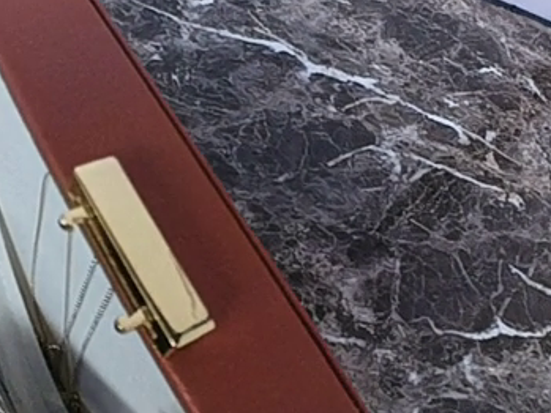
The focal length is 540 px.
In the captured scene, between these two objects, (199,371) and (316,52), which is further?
(316,52)

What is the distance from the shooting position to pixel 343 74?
399mm

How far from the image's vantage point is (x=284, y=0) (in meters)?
0.415

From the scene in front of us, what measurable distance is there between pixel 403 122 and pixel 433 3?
0.148m

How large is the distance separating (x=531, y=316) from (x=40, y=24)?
37.0cm

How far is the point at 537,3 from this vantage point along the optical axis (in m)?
0.522

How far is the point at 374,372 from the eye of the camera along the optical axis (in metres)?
0.318

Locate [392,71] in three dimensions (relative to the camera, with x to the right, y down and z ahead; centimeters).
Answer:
(9.4, -10.5, 41.4)

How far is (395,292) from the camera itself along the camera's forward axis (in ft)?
1.121

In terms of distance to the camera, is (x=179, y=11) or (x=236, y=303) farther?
(x=179, y=11)

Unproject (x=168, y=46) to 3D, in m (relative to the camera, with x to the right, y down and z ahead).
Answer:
(-0.075, -0.115, 0.370)

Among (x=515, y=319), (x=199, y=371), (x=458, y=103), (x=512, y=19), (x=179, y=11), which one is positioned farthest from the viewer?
(x=512, y=19)

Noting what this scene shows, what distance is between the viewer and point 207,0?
0.396m

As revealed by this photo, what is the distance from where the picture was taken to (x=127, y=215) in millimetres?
91

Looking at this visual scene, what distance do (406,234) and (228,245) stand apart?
0.275m

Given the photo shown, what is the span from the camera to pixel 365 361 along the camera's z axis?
1.046 ft

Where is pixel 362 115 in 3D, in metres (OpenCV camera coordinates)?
(0.064, -0.065, 0.389)

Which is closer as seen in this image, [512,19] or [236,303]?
[236,303]

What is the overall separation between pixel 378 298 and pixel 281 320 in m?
0.248

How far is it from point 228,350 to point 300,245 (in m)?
0.246

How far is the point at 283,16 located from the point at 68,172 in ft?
1.135

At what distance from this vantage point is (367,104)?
39.4 centimetres

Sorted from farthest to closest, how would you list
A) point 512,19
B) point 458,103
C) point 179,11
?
point 512,19 > point 458,103 > point 179,11
